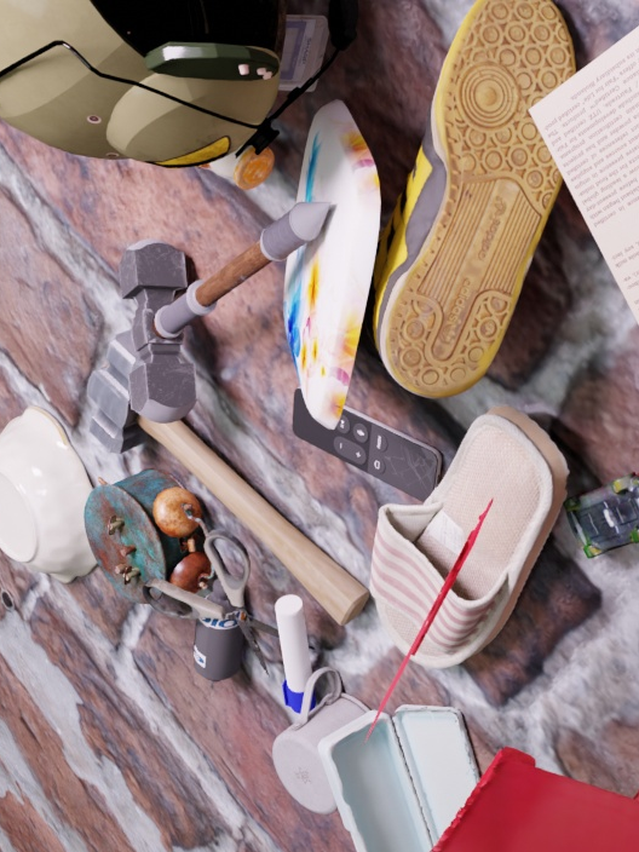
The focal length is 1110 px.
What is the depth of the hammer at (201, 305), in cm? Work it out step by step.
Edges: (298, 203), (142, 416)
Actual size across the line of sight: about 19.2 cm
Size in pixels = sqrt((298 - 142)^2 + (416 - 203)^2) = 264 px
Depth = focal length * actual size / size in pixels = 1110 * 19.2 / 264 = 80.7 cm
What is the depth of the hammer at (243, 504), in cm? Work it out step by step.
Edges: (142, 414), (351, 620)
Actual size across the line of sight: about 25.5 cm
Size in pixels = sqrt((351 - 142)^2 + (620 - 414)^2) = 293 px
Depth = focal length * actual size / size in pixels = 1110 * 25.5 / 293 = 96.6 cm
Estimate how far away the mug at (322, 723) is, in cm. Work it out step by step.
Edges: (339, 674), (296, 801)
Actual size across the line of sight: about 11.7 cm
Size in pixels = sqrt((339 - 296)^2 + (801 - 674)^2) = 134 px
Depth = focal length * actual size / size in pixels = 1110 * 11.7 / 134 = 96.9 cm
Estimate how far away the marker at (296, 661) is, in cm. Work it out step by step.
Edges: (287, 594), (299, 713)
Actual size across the line of sight: about 10.5 cm
Size in pixels = sqrt((299 - 287)^2 + (713 - 594)^2) = 120 px
Depth = focal length * actual size / size in pixels = 1110 * 10.5 / 120 = 97.1 cm
